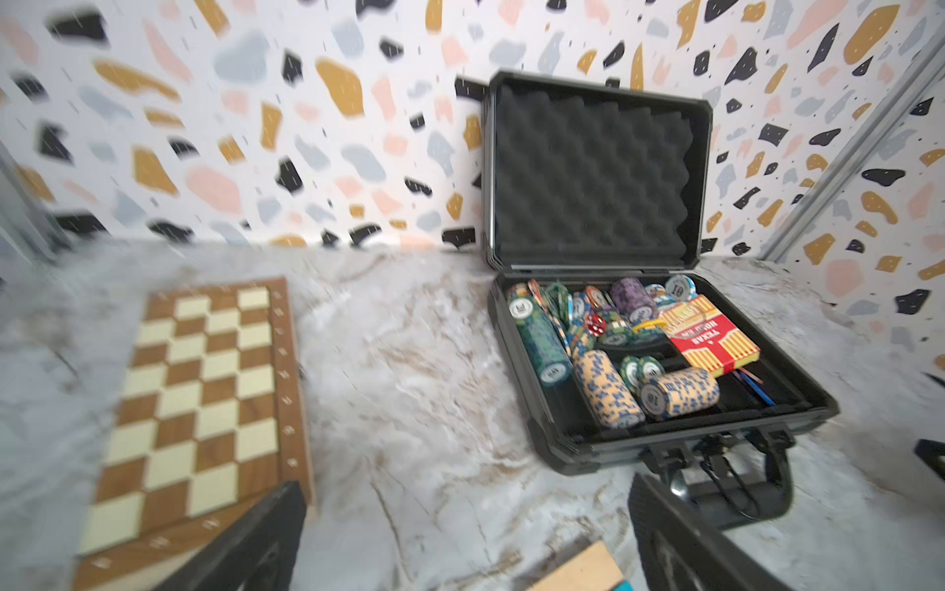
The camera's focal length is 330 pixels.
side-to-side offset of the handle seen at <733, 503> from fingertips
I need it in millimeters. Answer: Something like 220 mm to the right.
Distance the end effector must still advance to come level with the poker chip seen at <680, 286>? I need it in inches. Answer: Estimated 13.2 in.
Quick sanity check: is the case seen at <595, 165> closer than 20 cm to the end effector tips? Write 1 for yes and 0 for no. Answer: 0
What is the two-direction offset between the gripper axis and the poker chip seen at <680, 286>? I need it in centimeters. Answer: It's 28.1 cm to the right and 8.3 cm down in the gripper's frame.
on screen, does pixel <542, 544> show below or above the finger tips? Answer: Pixel <542, 544> appears below the finger tips in the photo.
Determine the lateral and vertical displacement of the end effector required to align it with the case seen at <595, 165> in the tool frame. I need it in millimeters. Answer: To line the gripper up with the case seen at <595, 165> in its own frame, it should move 172 mm to the right and 48 mm up.
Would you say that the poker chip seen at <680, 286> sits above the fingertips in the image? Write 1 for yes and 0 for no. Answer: 1.
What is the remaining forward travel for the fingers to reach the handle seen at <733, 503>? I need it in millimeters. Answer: Approximately 113 mm.
